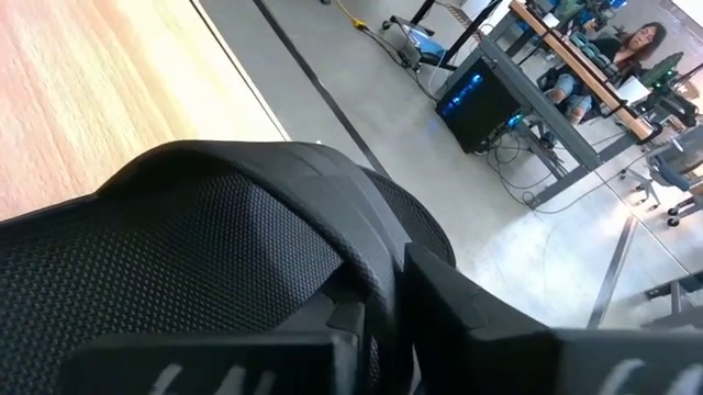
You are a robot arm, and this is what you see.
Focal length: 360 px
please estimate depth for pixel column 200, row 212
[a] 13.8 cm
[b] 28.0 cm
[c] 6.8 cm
a
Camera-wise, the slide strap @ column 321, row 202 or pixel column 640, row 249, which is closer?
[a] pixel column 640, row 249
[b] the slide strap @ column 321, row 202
b
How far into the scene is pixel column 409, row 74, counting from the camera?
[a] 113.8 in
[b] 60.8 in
a
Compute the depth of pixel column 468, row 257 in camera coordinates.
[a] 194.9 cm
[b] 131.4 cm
a
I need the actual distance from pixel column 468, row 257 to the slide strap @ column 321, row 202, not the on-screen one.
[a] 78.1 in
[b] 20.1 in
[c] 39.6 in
a
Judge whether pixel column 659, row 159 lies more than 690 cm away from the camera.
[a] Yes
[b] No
b
